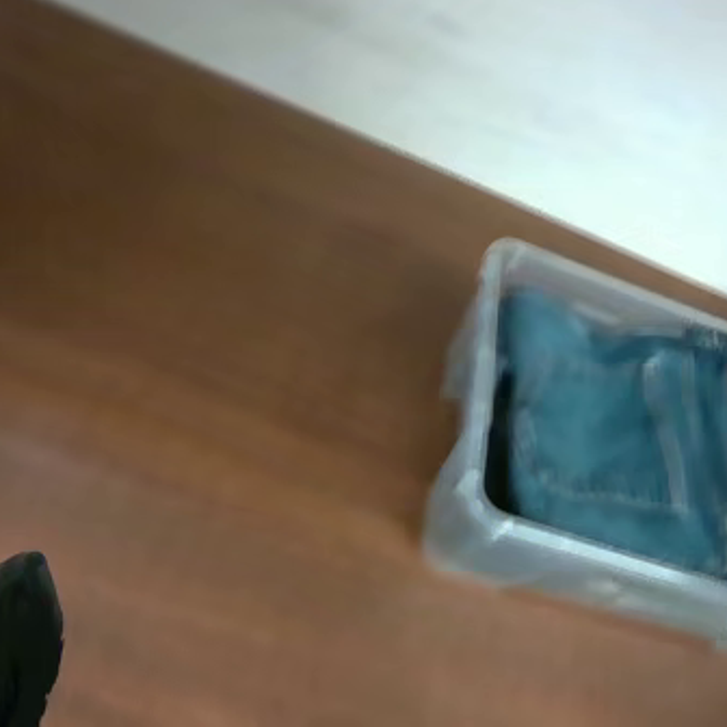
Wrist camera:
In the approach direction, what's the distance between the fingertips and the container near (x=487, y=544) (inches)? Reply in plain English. About 11.8 inches, forward only.
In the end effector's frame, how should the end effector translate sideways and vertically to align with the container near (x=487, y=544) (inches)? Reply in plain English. Shift 2.2 inches right and 10.5 inches down.
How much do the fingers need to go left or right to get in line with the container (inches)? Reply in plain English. From here, 2.2 inches right.
